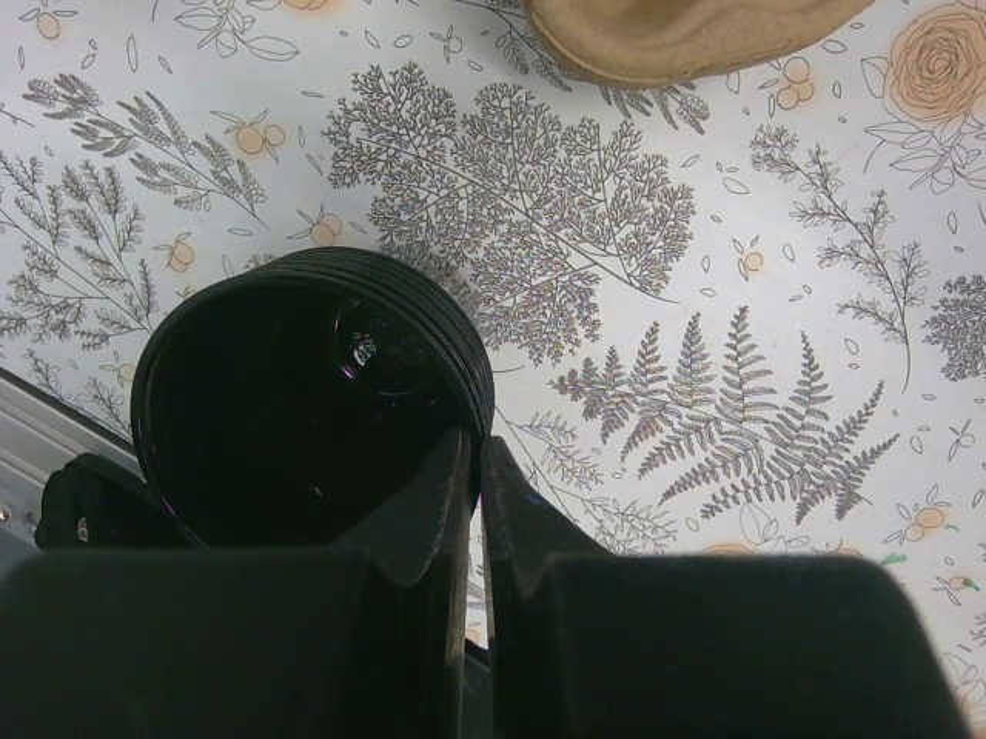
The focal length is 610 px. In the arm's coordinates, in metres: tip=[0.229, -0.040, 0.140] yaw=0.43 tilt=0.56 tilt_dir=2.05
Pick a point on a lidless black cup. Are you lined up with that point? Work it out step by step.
Lidless black cup: pixel (301, 408)
Spot straight below the gripper: (489, 325)
Offset right in the image ≈ -0.063 m
Offset up in the image ≈ -0.012 m
Image right, in the arm's axes = (cos(yaw), sin(yaw)) = (cos(0.43), sin(0.43)) = (0.909, 0.417)
Image up, in the arm's axes = (-sin(yaw), cos(yaw)) = (-0.417, 0.909)
Move = offset right · image right + offset up · image up = -0.063 · (0.909, 0.417) + (-0.012) · (-0.417, 0.909) = (-0.052, -0.037) m
New position = tip + move = (0.229, -0.040) + (-0.052, -0.037) = (0.177, -0.077) m
Length of the move = √((-0.052)² + (-0.037)²) = 0.064 m
Lined up (within 0.02 m)? 0.064 ≥ 0.02, so no
